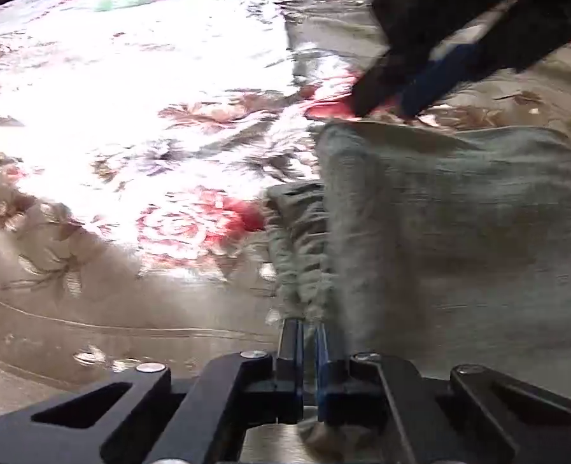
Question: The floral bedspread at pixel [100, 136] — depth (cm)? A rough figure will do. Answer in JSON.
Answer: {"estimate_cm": 36}

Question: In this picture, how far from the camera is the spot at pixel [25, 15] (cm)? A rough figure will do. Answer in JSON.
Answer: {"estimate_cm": 86}

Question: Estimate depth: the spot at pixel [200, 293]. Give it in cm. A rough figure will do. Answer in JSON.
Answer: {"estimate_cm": 22}

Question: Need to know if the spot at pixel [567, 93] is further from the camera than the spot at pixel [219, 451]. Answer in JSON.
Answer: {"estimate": true}

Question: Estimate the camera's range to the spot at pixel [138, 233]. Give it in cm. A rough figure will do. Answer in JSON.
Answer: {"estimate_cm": 26}

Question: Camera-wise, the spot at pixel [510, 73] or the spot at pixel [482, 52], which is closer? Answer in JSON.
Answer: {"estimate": "spot at pixel [482, 52]"}

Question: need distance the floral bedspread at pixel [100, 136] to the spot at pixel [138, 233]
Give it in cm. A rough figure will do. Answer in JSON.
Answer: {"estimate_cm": 14}

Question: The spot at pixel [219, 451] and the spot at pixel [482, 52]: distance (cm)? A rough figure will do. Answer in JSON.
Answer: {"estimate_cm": 21}

